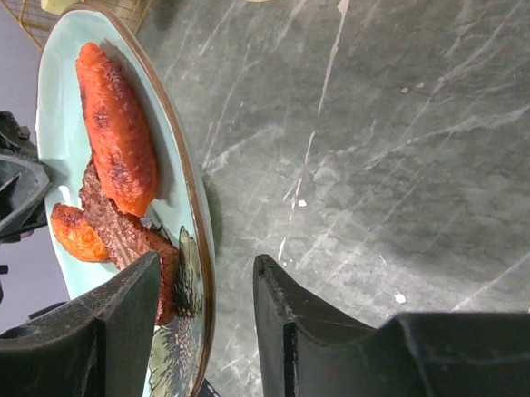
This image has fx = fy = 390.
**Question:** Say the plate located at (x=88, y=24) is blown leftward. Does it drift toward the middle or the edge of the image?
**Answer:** The edge.

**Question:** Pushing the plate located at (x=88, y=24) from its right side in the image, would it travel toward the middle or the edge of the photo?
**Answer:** The edge.

